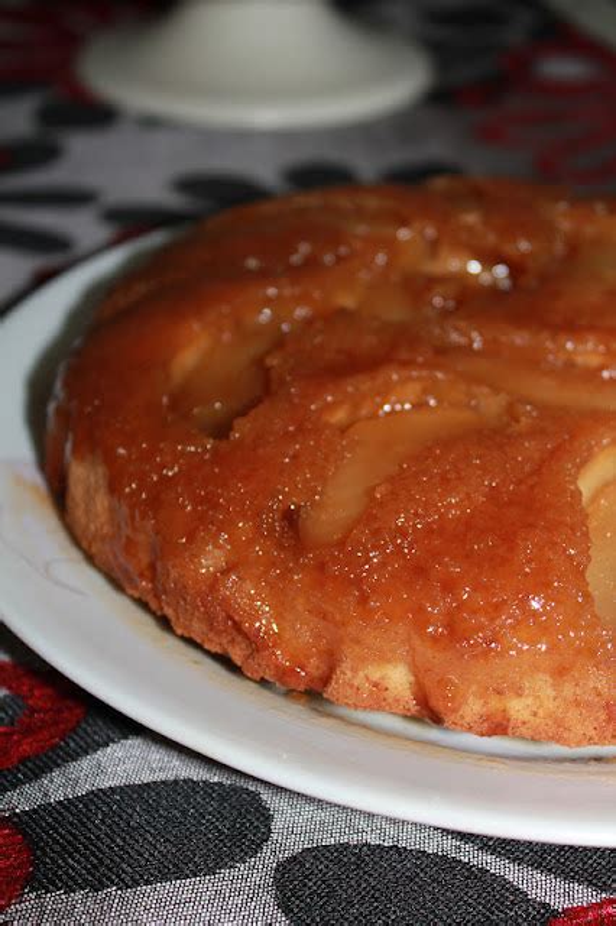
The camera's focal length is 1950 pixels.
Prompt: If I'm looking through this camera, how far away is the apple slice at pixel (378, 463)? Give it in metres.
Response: about 0.524 metres

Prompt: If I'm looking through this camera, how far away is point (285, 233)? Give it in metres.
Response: about 0.638 metres

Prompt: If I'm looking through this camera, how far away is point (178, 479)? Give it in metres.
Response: about 0.532 metres

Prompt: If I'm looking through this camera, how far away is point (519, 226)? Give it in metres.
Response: about 0.645 metres

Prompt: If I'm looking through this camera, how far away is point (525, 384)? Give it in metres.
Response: about 0.554 metres

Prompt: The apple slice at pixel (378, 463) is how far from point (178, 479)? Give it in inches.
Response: about 2.2 inches

